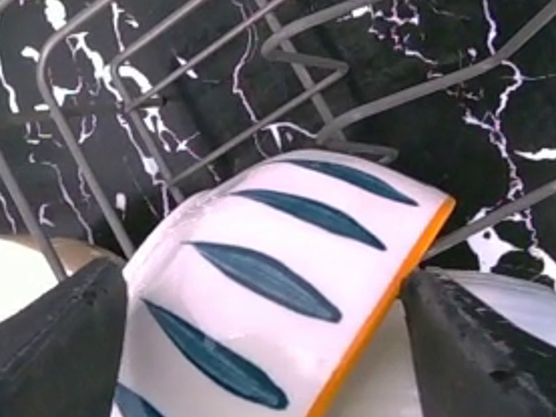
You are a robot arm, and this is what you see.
Operator: Quick one: depth of the surface at (298, 29) (meters)?
Robot: 0.263
Operator: Who is nearer to the camera, the surface at (336, 41) or the surface at (53, 117)?
Robot: surface at (336, 41)
Operator: From this vantage point, how far off is the surface at (420, 91) (meters)?
Robot: 0.251
Operator: What's the depth to the surface at (157, 97) (meters)?
Robot: 0.288
Operator: depth of the surface at (203, 231)
Report lengths in meters.
Robot: 0.157
